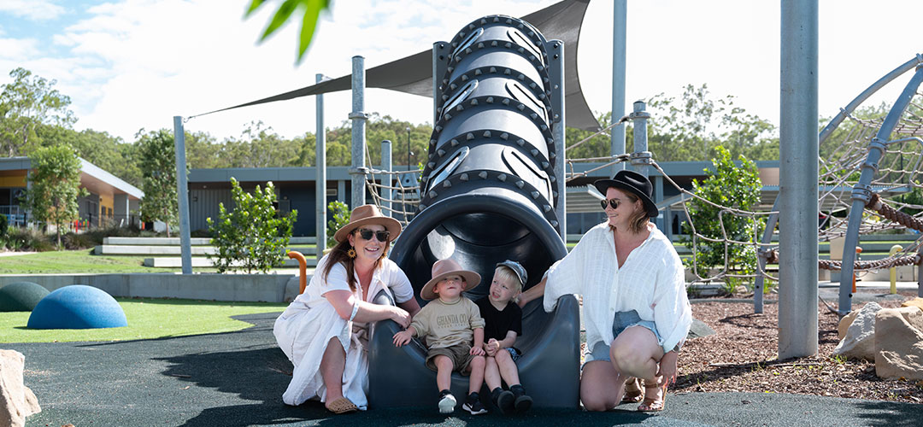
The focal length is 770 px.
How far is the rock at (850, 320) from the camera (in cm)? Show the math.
Edge pixels: (860, 308), (840, 339)
Real span: about 31.0 cm
Span in pixels = sqrt((860 - 840)^2 + (339 - 308)^2) = 37 px
Distance = focal length * real span / span in pixels = 770 * 31.0 / 37 = 645.1 cm
